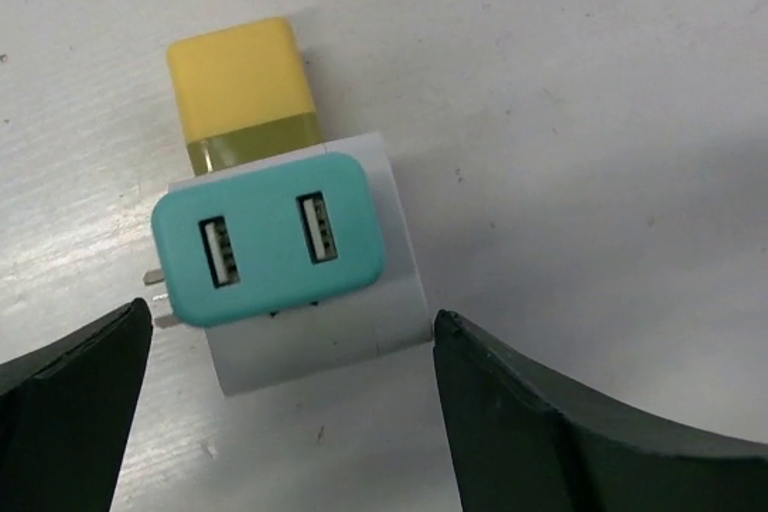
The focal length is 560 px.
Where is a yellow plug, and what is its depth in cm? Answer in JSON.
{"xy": [241, 88], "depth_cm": 17.0}
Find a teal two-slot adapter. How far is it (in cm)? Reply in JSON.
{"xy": [282, 236], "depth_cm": 10.3}
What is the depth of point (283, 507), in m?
0.205
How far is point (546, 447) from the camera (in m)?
0.078
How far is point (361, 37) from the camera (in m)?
0.203
